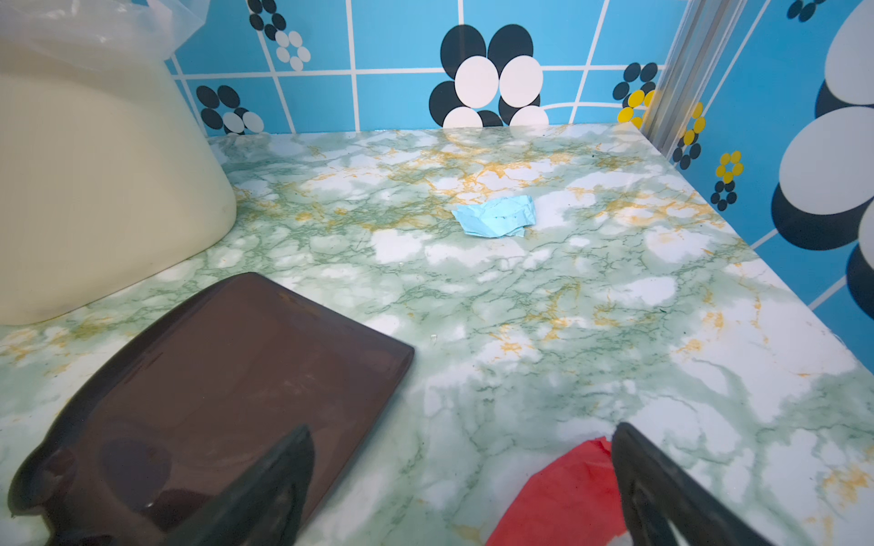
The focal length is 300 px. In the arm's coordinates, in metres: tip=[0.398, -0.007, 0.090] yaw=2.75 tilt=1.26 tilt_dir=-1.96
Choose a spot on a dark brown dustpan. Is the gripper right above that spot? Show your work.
Dark brown dustpan: pixel (174, 438)
Where the gripper would land: (457, 495)
Offset right in the picture ≈ -0.153 m
Offset up in the picture ≈ 0.024 m
Picture right, in the arm's axes = (cos(yaw), sin(yaw)) = (cos(2.75), sin(2.75)) = (-0.924, 0.382)
Picture up, in the arm's axes = (-sin(yaw), cos(yaw)) = (-0.382, -0.924)
Move = offset right * picture right + offset up * picture up = -0.153 * (-0.924, 0.382) + 0.024 * (-0.382, -0.924) = (0.132, -0.081) m
Goal = tip + move = (0.398, -0.007) + (0.132, -0.081) = (0.530, -0.088) m
Length of the move = sqrt(0.132^2 + (-0.081)^2) = 0.155 m
Lined up (within 0.02 m)? 0.155 >= 0.02, so no
